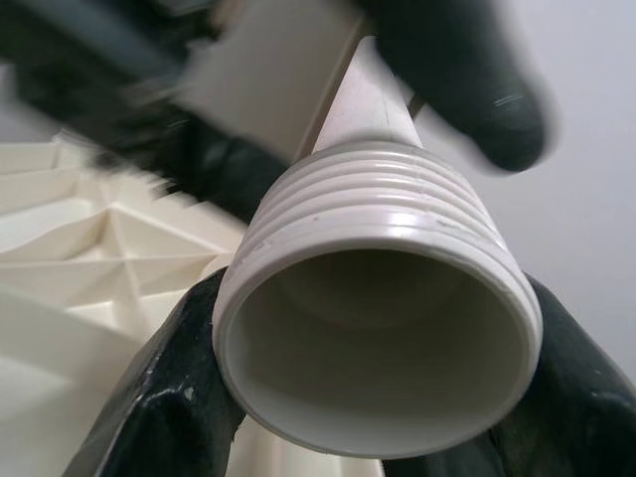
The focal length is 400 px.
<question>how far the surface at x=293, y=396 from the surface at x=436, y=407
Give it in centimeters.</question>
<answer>2.4cm.</answer>
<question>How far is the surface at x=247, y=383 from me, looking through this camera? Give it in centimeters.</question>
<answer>6.5cm.</answer>
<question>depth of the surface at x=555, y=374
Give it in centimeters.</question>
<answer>5.7cm.</answer>
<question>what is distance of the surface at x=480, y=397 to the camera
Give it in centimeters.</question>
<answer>6.4cm.</answer>
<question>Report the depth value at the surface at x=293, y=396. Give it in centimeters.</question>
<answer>6.9cm.</answer>
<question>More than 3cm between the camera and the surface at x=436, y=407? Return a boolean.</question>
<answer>True</answer>
